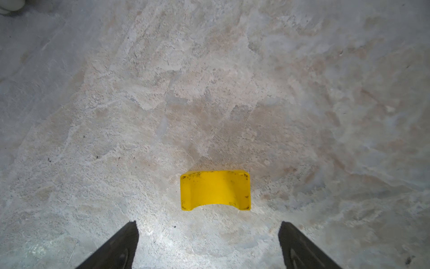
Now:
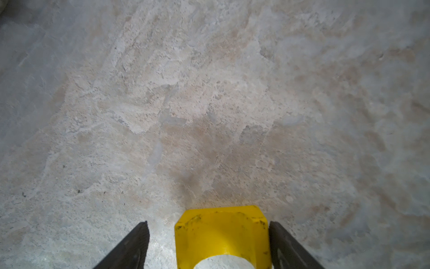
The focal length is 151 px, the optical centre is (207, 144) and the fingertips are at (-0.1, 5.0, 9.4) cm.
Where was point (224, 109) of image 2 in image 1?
[218, 91]
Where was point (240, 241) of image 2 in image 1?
[229, 192]
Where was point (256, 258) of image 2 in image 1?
[239, 201]
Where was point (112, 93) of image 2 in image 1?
[125, 76]
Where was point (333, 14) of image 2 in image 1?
[306, 17]
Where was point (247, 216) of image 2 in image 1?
[235, 172]
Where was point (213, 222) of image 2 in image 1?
[209, 179]
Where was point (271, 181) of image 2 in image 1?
[254, 149]
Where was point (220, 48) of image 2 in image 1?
[216, 41]
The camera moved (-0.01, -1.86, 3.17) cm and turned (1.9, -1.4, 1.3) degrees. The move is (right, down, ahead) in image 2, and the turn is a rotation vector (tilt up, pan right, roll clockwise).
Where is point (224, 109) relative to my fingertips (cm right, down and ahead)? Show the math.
Match in image 1: (218, 91)
Lens distortion: small, but non-square pixels can throw off triangulation
Depth ≈ 12.7 cm
Right of the camera = (x - centre x) × depth / focal length = (224 - 207) × 12.7 / 151 = 1.4 cm
Down from the camera = (y - centre y) × depth / focal length = (109 - 144) × 12.7 / 151 = -2.9 cm
From the fingertips = (right, down, depth) - fingertips = (1.4, -2.9, 12.7) - (-0.1, 5.0, 9.4) = (1.5, -7.9, 3.3) cm
If I closed now, would that point be between the fingertips? no
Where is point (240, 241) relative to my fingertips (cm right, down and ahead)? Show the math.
Match in image 1: (229, 192)
Lens distortion: small
With the camera's turn undone = (229, 192) rotated by (-1.9, 1.4, -1.3) degrees = (234, 197)
Disparity in y = 197 - 241 = -44 px
Pixels from centre = 197 - 144 = 53 px
Depth = (focal length × move down - pixels from centre × move ahead) / disparity = (151 × (-1.86) - 53 × 3.17) / (-44) = (-280.86 - 168.01) / (-44) = -448.87 / (-44) = 10.2 cm
Right of the camera ≈ 2.3 cm
Down from the camera ≈ 6.1 cm
From the fingertips = (right, down, depth) - fingertips = (2.3, 6.1, 10.2) - (-0.1, 5.0, 9.4) = (2.4, 1.1, 0.8) cm
If I closed now, would that point be between the fingertips? maybe
